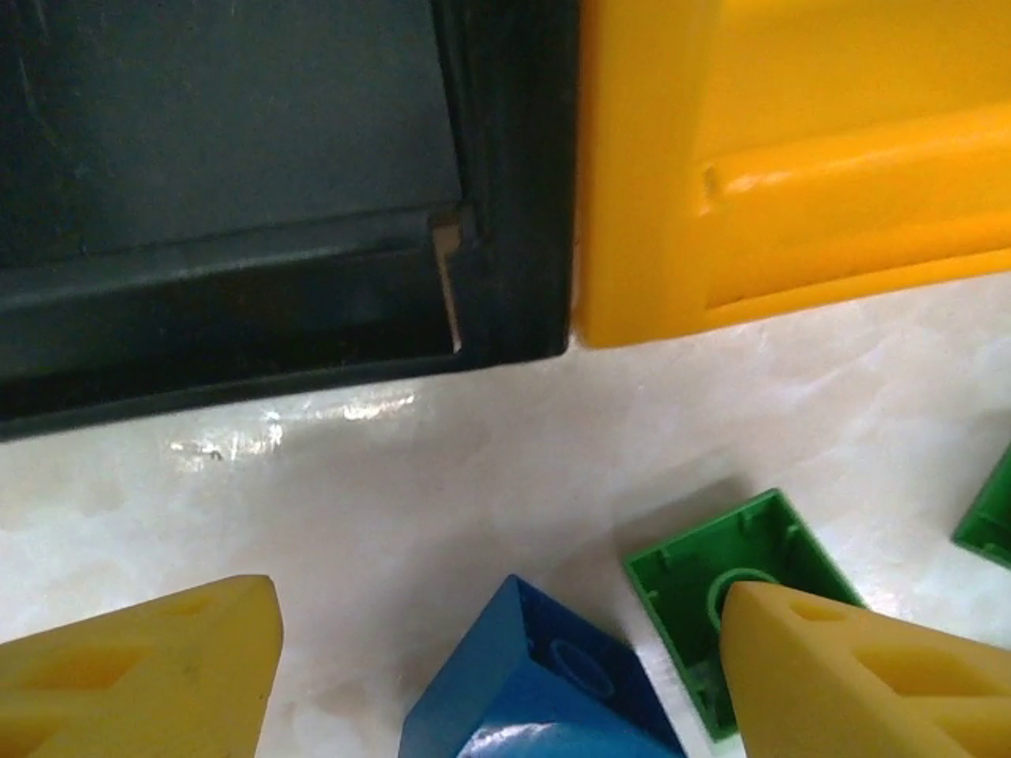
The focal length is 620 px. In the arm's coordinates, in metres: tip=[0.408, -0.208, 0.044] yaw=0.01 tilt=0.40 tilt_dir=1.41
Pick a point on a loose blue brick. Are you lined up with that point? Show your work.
Loose blue brick: pixel (547, 695)
Going straight down, the gripper lands at: (489, 551)
Offset right in the picture: about 0.007 m
Offset up in the picture: about -0.013 m
Picture right, in the arm's axes = (cos(yaw), sin(yaw)) = (cos(0.01), sin(0.01)) = (1.000, 0.010)
Picture up, in the arm's axes = (-sin(yaw), cos(yaw)) = (-0.010, 1.000)
Move = offset right * picture right + offset up * picture up = 0.007 * (1.000, 0.010) + (-0.013) * (-0.010, 1.000) = (0.007, -0.013) m
New position = tip + move = (0.408, -0.208) + (0.007, -0.013) = (0.415, -0.221) m
Length of the move = sqrt(0.007^2 + (-0.013)^2) = 0.015 m
Lined up (within 0.02 m)? 0.015 < 0.02, so yes
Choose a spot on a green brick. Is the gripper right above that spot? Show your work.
Green brick: pixel (711, 585)
Going straight down, the gripper lands at: (489, 551)
Offset right in the picture: about 0.038 m
Offset up in the picture: about -0.001 m
Picture right, in the arm's axes = (cos(yaw), sin(yaw)) = (cos(0.01), sin(0.01)) = (1.000, 0.010)
Picture up, in the arm's axes = (-sin(yaw), cos(yaw)) = (-0.010, 1.000)
Move = offset right * picture right + offset up * picture up = 0.038 * (1.000, 0.010) + (-0.001) * (-0.010, 1.000) = (0.038, -0.001) m
New position = tip + move = (0.408, -0.208) + (0.038, -0.001) = (0.446, -0.209) m
Length of the move = sqrt(0.038^2 + (-0.001)^2) = 0.038 m
Lined up (within 0.02 m)? 0.038 >= 0.02, so no
